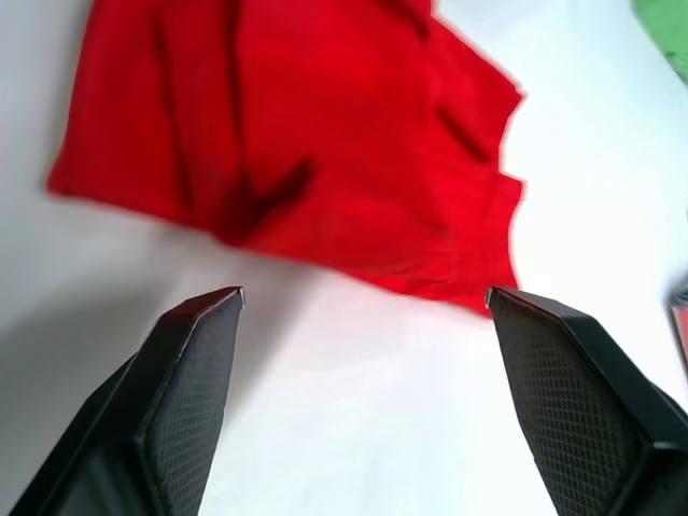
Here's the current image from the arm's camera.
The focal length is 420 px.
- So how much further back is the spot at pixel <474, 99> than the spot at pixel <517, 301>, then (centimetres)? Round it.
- 16 cm.
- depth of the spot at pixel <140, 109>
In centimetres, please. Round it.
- 12 cm.
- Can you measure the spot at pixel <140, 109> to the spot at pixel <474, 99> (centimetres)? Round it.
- 19 cm.
